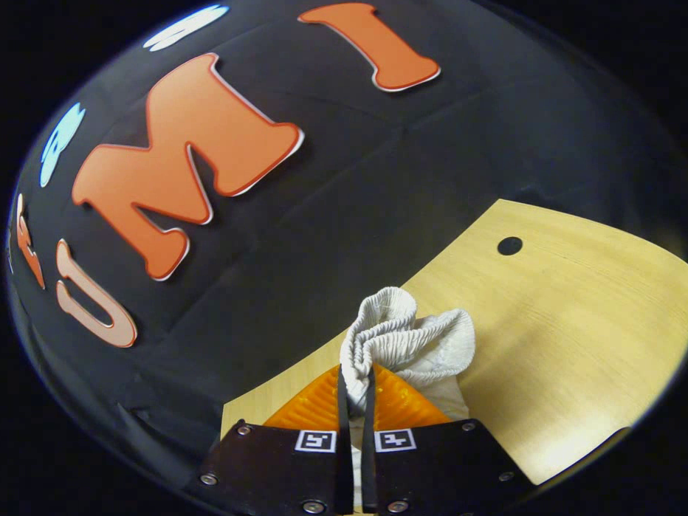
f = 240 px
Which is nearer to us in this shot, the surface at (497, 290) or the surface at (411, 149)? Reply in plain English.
Depth-wise, of the surface at (497, 290) and the surface at (411, 149), the nearer is the surface at (497, 290).
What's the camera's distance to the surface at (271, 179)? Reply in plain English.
The distance between the lens and the surface at (271, 179) is 36.9 centimeters.
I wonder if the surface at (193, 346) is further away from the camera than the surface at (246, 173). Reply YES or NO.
YES.
